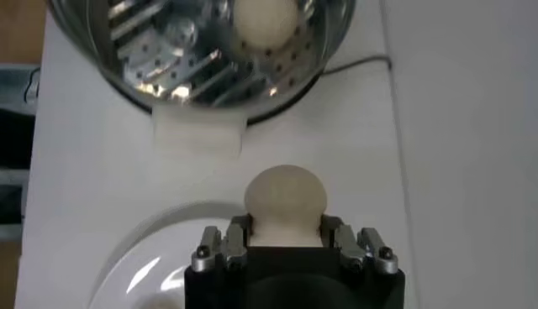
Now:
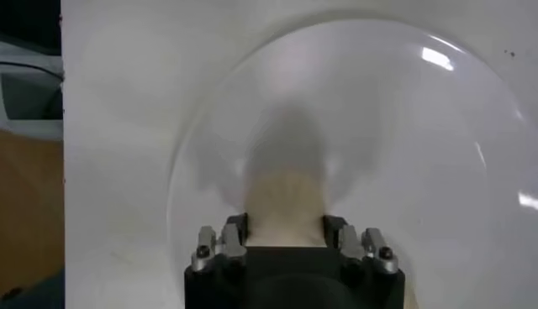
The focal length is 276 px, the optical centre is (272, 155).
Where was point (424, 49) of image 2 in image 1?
hidden
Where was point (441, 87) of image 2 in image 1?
hidden
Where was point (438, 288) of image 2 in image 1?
out of view
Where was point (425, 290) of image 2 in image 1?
out of view
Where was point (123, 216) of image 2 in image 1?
out of view
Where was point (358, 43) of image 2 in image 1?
[196, 244]
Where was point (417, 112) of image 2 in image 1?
hidden
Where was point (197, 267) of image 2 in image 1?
on the gripper
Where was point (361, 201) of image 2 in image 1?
out of view
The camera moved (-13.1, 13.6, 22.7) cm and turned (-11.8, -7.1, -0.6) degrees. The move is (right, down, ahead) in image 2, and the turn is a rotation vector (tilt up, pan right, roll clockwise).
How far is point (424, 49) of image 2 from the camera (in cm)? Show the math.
In image 1: hidden, so can't triangulate
Estimated depth ≈ 22.2 cm
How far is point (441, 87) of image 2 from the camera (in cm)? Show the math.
In image 1: hidden, so can't triangulate
Estimated depth ≈ 23.2 cm
